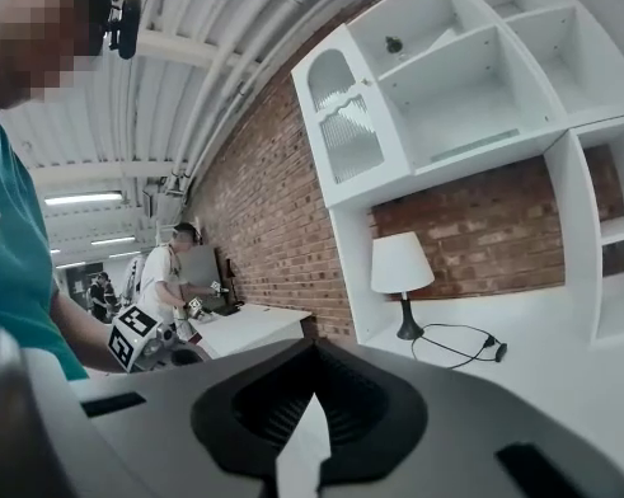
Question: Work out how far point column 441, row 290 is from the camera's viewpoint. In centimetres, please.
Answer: Roughly 69.9 centimetres

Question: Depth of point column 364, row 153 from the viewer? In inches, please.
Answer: Roughly 20.6 inches

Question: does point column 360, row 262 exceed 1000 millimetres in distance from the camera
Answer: No

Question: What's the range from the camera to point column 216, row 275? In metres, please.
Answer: Roughly 2.308 metres

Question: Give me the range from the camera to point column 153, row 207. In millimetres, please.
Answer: Roughly 3161 millimetres

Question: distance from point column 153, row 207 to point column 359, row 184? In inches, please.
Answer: Roughly 167.5 inches

